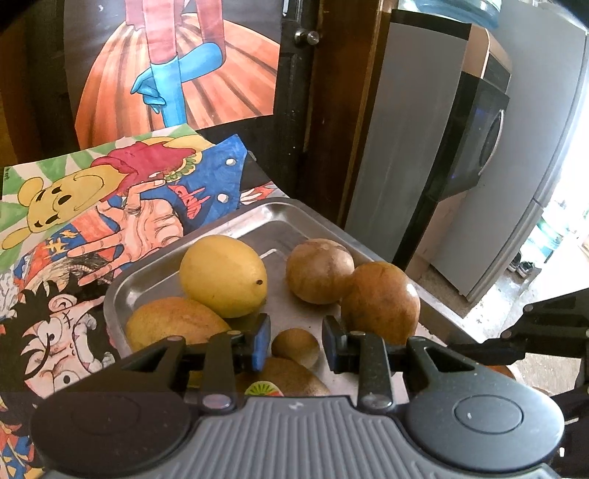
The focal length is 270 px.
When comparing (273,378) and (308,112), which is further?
(308,112)

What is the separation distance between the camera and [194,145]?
15.25 inches

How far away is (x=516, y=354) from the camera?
0.119 meters

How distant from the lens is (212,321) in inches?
5.54

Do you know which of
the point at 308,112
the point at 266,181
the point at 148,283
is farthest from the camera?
the point at 308,112

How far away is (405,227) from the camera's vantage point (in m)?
0.751

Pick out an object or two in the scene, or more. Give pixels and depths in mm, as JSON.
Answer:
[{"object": "dark wooden post", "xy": [331, 110], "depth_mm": 783}]

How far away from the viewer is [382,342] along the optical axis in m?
0.091

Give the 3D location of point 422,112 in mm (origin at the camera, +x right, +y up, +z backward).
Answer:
(304, 346, -548)

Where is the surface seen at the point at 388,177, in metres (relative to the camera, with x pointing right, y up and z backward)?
(0.258, 0.221, -0.726)

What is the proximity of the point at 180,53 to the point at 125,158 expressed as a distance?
0.369m

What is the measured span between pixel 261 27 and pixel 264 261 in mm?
731

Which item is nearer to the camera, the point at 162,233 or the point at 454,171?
the point at 162,233

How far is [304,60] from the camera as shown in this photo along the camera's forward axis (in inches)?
28.52

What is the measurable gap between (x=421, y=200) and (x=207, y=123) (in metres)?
0.628

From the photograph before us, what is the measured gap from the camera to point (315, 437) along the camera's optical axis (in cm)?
4.8

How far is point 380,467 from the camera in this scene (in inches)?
1.53

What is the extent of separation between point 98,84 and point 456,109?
0.820 meters
